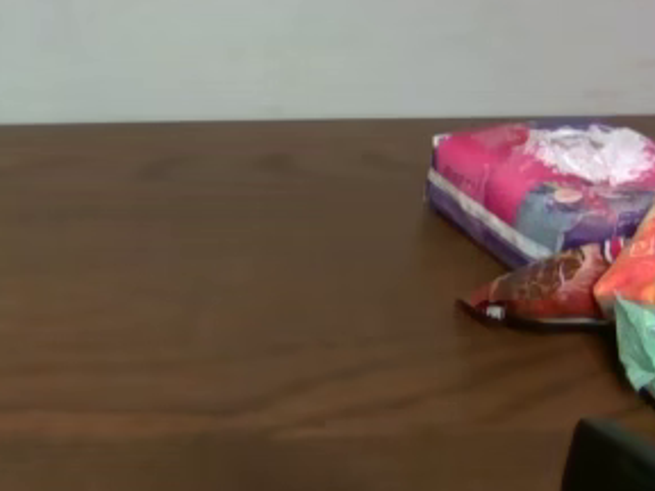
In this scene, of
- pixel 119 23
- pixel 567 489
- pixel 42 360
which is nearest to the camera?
pixel 567 489

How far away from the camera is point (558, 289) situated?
1.321 feet

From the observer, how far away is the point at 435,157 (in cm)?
48.1

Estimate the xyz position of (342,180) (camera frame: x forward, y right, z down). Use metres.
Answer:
(0.539, 0.008, -0.046)

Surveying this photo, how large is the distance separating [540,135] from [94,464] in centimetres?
32.1

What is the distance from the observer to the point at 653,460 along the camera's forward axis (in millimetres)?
89

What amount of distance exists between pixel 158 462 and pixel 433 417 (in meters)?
0.13

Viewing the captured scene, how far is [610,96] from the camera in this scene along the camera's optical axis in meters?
0.68

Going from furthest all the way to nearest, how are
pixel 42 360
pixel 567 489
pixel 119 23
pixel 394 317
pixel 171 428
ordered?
pixel 119 23 > pixel 394 317 > pixel 42 360 > pixel 171 428 > pixel 567 489

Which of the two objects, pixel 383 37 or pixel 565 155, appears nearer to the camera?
pixel 565 155

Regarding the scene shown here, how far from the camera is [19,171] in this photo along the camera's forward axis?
50.8 cm

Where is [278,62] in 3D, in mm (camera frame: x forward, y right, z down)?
(598, -41, -148)

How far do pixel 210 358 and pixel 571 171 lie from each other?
0.746ft

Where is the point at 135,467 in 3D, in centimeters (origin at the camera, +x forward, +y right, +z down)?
(30.1, -8.0, 9.3)

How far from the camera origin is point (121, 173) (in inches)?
20.44

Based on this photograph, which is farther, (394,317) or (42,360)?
(394,317)

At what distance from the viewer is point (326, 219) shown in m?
0.49

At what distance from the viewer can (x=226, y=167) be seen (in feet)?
1.77

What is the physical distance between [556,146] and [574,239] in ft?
0.21

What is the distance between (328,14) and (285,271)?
24.9 centimetres

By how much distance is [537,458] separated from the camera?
1.114 ft

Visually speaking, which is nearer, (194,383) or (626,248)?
(194,383)

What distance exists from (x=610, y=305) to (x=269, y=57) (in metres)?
0.32
